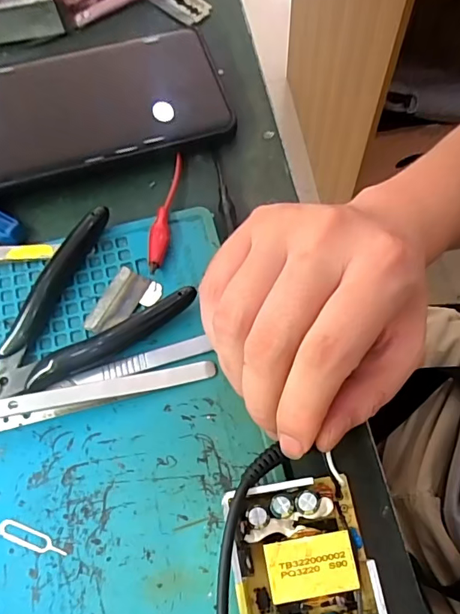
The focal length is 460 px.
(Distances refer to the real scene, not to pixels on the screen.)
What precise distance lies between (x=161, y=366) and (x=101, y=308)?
0.05 m

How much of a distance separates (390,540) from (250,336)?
0.366 feet

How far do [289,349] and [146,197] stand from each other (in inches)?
6.09

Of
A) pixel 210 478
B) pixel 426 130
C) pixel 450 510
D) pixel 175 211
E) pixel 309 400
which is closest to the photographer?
pixel 309 400

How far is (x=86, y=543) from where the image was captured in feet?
0.61

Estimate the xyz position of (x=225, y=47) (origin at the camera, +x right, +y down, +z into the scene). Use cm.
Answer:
(-0.1, -14.8, 32.5)

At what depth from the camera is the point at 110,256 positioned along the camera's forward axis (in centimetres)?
26.0

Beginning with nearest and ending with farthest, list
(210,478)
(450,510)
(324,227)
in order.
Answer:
(324,227)
(210,478)
(450,510)

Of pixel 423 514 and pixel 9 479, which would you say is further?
pixel 423 514

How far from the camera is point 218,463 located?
0.20 m

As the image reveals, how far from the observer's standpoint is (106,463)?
20.4 cm

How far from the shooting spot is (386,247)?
168mm

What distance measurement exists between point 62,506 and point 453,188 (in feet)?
0.82

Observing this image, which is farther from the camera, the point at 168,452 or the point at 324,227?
the point at 168,452

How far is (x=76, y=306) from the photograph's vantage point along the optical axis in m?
0.25

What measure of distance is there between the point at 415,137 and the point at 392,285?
98.2 cm

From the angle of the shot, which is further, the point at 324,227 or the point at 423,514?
the point at 423,514

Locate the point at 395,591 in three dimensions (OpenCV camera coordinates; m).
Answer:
(0.073, 0.125, 0.173)

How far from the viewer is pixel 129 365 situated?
0.23 m

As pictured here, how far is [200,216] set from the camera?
267mm

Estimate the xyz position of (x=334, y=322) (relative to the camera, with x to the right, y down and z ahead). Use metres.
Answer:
(0.036, 0.007, 0.155)

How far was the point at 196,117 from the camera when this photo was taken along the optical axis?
28.7 cm

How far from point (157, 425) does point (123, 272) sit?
0.279 ft
